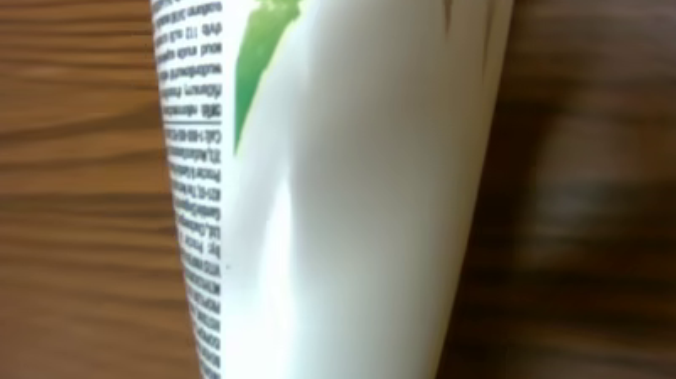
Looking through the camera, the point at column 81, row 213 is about 166 millimeters away.
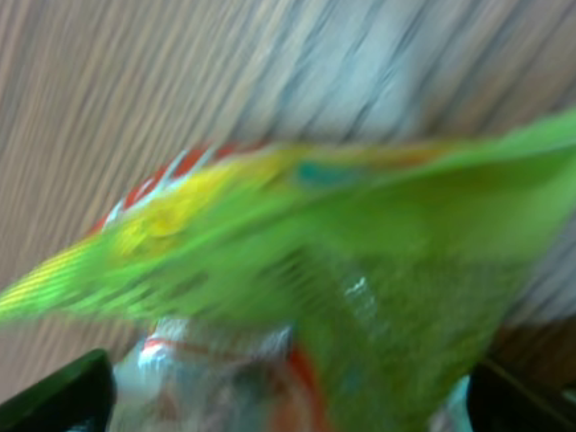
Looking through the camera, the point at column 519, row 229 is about 106 millimeters away.
